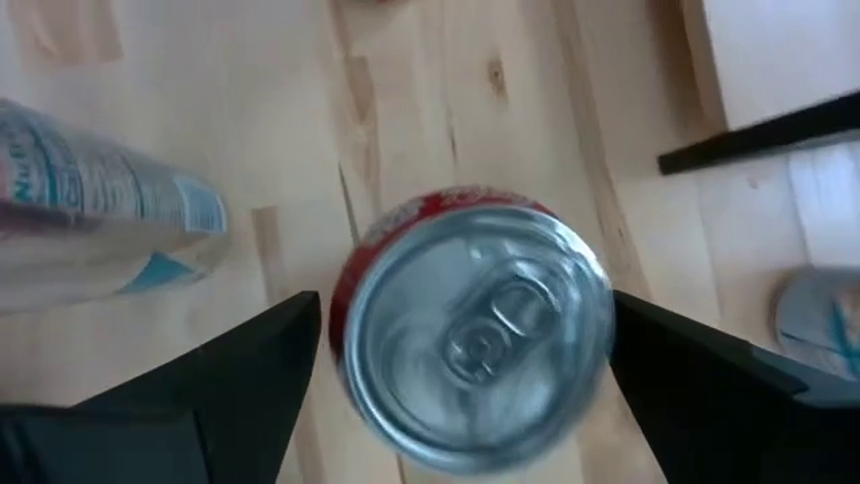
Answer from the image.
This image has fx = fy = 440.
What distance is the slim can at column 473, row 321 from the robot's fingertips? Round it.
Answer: 0.02 metres
